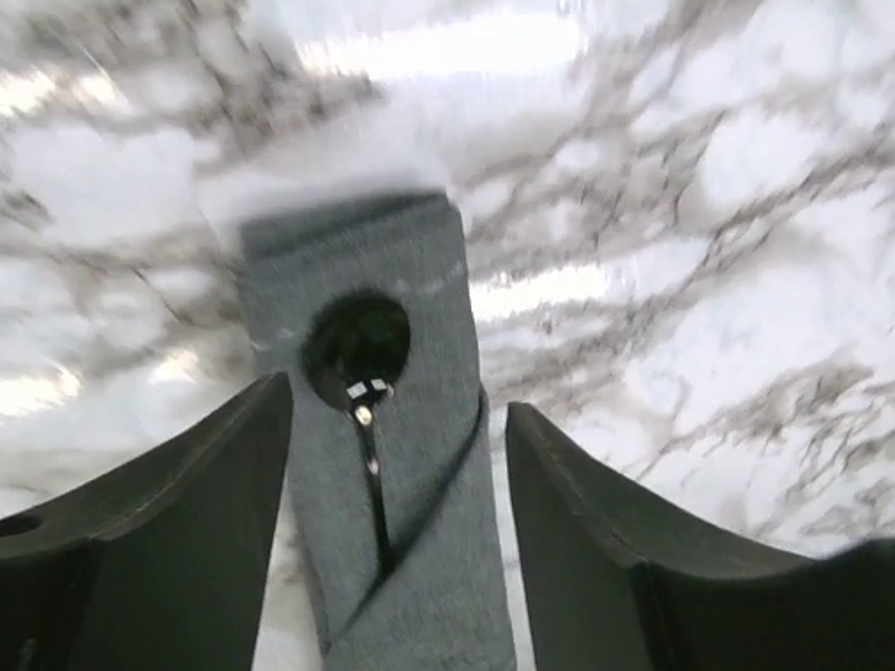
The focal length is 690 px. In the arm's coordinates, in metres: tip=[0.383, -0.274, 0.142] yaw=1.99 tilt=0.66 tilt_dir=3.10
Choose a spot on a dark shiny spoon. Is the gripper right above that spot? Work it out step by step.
Dark shiny spoon: pixel (357, 350)
Spot straight below the gripper: (310, 314)
Offset right in the picture ≈ 0.016 m
Offset up in the picture ≈ -0.015 m
Picture right, in the arm's axes = (cos(yaw), sin(yaw)) = (cos(1.99), sin(1.99)) = (-0.407, 0.913)
Picture up, in the arm's axes = (-sin(yaw), cos(yaw)) = (-0.913, -0.407)
Move = offset right * picture right + offset up * picture up = 0.016 * (-0.407, 0.913) + (-0.015) * (-0.913, -0.407) = (0.007, 0.021) m
New position = tip + move = (0.383, -0.274) + (0.007, 0.021) = (0.390, -0.253) m
Distance to move = sqrt(0.007^2 + 0.021^2) = 0.022 m
Lined up (within 0.02 m)? 0.022 >= 0.02, so no
